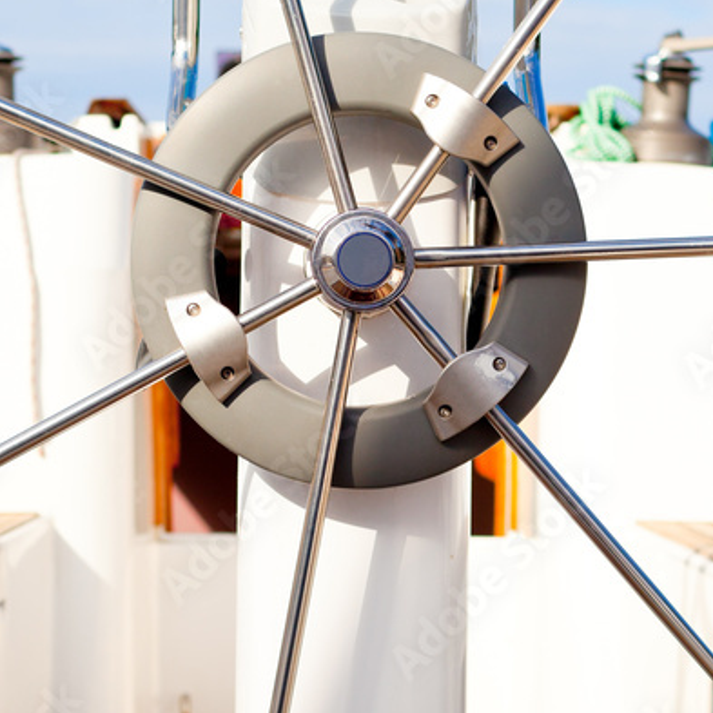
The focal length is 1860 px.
Input: What's the depth of the spot at (351, 541) in this frame (meters)?
Output: 1.24 m
Input: How far back from the lens is the wheel guard ring (meters)?
Output: 1.16 m
Input: Checking: how far is the metal latch near (211, 341) from my camera right now (meters)?
Output: 1.14 m
